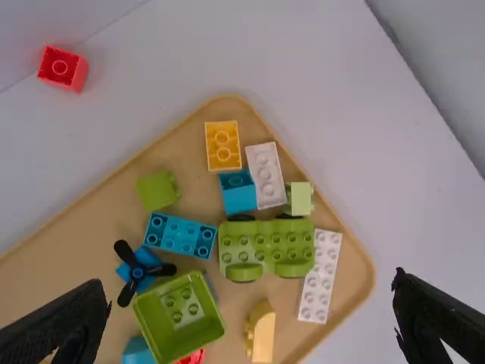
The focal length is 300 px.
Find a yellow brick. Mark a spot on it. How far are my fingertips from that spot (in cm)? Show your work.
Where the fingertips would meet: pixel (250, 292), depth ≈ 9.5 cm
Yellow brick: pixel (222, 145), depth ≈ 29.0 cm
Ahead = object depth - fingertip depth = 29.0 - 9.5 = 19.5 cm
Right of the fingertips ≈ -2.7 cm
Down from the fingertips ≈ -7.3 cm
Distance = √(ahead² + right² + down²) = √(19.5² + (-2.7)² + (-7.3)²) = 21.0 cm
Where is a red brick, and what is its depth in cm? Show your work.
Position in the image: (63, 68)
Edges: (58, 86), (69, 51)
Span in pixels = √((69 - 58)² + (86 - 51)²) = 37 px
Real span ≈ 3.5 cm
Distance = focal length · real span / span in pixels = 300 · 3.5 / 37 = 28.4 cm
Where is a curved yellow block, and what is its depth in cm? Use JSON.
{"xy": [262, 334], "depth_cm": 27.9}
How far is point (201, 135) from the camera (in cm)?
30.7
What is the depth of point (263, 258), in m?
0.290
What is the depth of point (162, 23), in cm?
30.9
